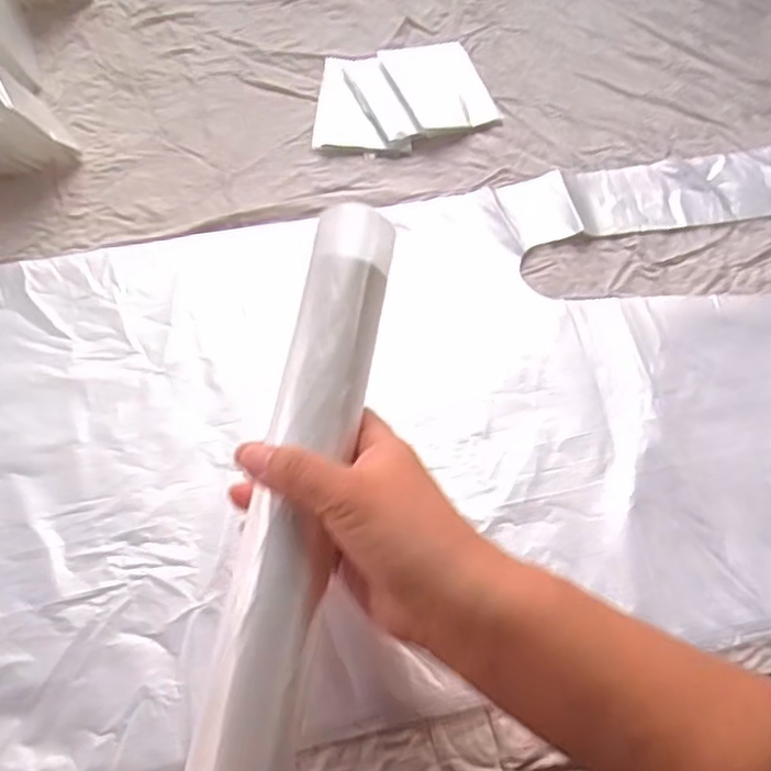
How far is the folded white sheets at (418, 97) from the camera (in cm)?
53.5
